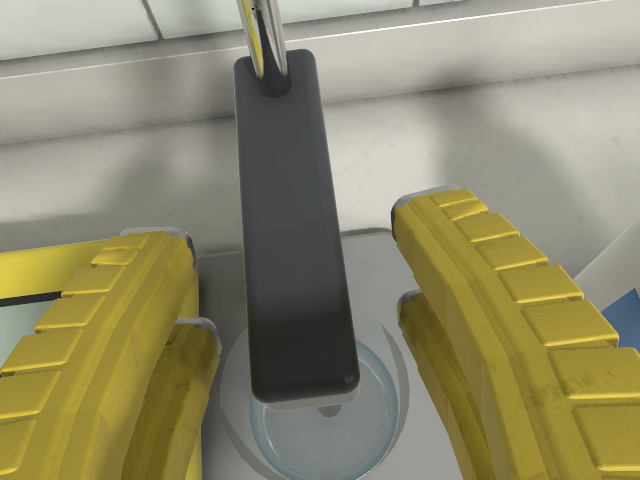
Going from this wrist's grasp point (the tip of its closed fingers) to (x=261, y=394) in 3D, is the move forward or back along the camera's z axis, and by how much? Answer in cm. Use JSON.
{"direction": "back", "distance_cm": 2.3}

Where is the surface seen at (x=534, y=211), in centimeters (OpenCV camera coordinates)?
(12.8, -1.7, 32.0)

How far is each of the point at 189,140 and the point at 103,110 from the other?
0.187ft

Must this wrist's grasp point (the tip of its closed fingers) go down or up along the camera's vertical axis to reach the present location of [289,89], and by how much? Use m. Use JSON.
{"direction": "up", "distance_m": 0.057}

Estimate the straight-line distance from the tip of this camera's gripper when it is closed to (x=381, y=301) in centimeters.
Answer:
14.9

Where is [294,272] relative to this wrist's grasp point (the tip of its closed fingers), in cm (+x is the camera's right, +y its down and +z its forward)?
(-0.1, -0.5, -1.3)

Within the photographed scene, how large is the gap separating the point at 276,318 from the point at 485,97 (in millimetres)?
282

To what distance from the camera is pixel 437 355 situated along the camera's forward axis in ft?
0.42

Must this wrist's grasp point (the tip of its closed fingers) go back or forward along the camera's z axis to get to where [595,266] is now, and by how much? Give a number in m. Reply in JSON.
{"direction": "forward", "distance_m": 0.075}

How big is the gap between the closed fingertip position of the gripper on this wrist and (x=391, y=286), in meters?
0.15

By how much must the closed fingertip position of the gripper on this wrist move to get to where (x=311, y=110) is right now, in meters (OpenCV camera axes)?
(0.003, -0.050, 0.008)

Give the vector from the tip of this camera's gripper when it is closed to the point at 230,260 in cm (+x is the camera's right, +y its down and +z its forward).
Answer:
(-4.6, -0.1, 15.9)

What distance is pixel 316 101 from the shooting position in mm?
156

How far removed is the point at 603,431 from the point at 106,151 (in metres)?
0.35

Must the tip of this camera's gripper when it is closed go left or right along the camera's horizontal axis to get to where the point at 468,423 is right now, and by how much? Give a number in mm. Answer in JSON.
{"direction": "right", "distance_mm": 36}

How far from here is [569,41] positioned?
1.091 ft

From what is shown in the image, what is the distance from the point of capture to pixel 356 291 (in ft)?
0.96

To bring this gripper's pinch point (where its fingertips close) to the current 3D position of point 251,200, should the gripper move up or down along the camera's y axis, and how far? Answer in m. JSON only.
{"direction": "up", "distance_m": 0.024}

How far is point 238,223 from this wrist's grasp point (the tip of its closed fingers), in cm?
19.1

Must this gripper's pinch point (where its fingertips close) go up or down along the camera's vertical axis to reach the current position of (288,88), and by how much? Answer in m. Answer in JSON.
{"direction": "up", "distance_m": 0.057}
